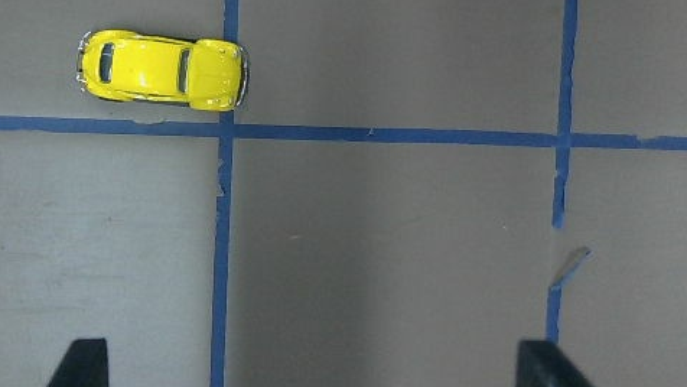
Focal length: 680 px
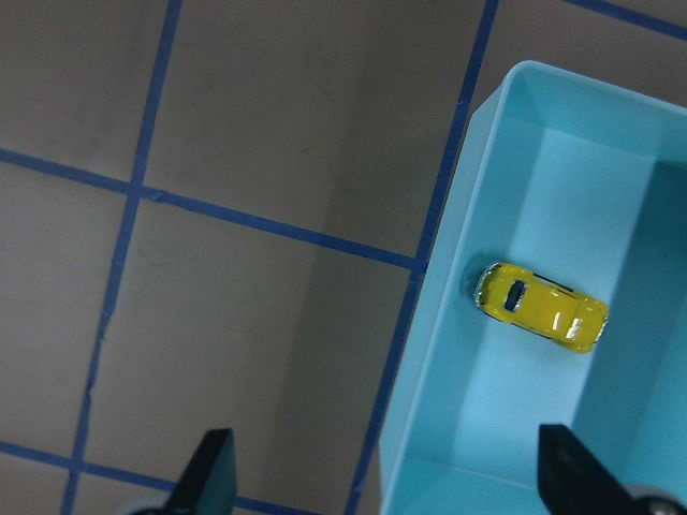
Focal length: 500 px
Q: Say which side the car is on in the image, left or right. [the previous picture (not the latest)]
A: left
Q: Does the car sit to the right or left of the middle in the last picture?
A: right
